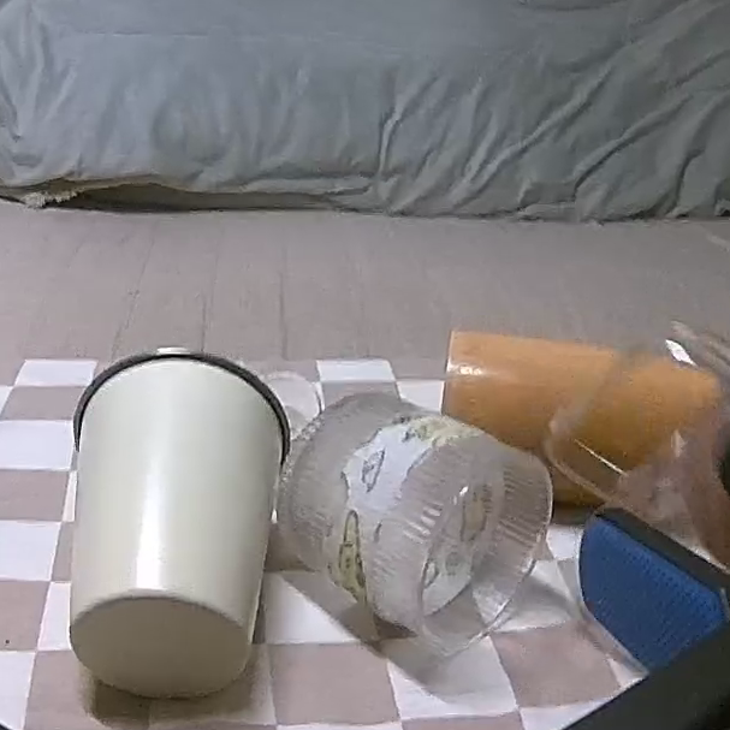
1. How wide do my fingers need to spread to hold the cream tumbler @ (176, 434)? Reply in plain English.
Edge to edge, the cream tumbler @ (176, 434) spans 6.6 cm.
2. Which is closer to the camera if you compare the cream tumbler @ (176, 434) and the grey duvet @ (362, 59)? Reply in plain English.
Of the cream tumbler @ (176, 434) and the grey duvet @ (362, 59), nearest the camera position is the cream tumbler.
